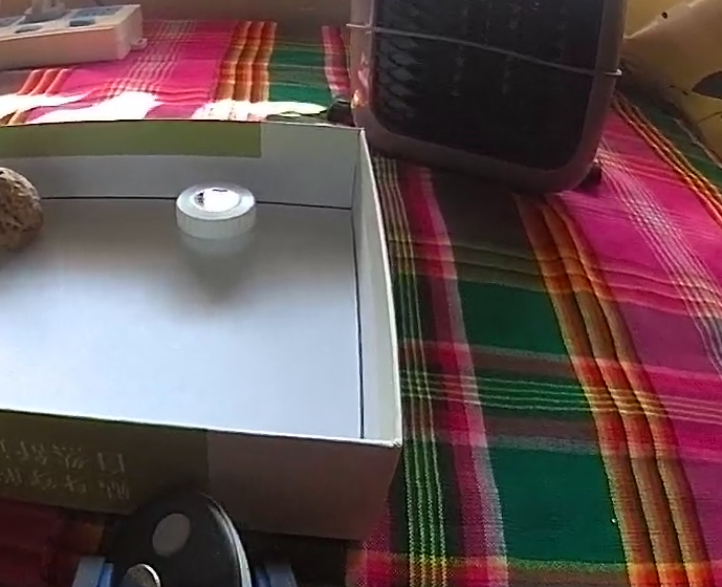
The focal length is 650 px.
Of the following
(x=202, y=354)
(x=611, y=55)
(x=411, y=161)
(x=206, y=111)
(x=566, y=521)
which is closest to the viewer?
(x=566, y=521)

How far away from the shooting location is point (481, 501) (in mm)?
158

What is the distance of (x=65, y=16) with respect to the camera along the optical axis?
0.42m

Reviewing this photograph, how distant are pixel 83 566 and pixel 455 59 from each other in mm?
240

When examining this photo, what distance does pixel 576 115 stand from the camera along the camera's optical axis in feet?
0.86

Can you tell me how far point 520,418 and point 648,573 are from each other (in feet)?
0.19

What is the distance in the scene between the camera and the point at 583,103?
25.9 cm

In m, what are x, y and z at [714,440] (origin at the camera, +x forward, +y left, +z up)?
(0.191, -0.122, -0.041)

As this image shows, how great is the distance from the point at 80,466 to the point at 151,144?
0.14m

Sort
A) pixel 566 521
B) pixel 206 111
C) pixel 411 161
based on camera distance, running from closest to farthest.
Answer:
pixel 566 521, pixel 411 161, pixel 206 111

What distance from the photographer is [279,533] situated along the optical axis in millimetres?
140

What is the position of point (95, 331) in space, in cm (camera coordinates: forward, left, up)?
(18.3, 8.0, -1.0)

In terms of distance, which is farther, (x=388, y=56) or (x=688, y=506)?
(x=388, y=56)

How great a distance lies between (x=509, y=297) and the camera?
0.23 m

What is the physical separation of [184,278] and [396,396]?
10.4 cm

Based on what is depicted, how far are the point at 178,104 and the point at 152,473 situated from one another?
0.867 feet

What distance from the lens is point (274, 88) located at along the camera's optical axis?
0.37 metres

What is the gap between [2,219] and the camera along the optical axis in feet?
0.66

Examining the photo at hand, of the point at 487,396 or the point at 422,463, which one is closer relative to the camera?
the point at 422,463

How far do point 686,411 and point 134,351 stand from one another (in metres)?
0.18

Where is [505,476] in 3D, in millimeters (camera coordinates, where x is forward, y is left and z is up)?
(165, -40, -46)

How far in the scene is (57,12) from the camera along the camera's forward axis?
0.41 metres

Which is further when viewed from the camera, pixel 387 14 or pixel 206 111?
pixel 206 111
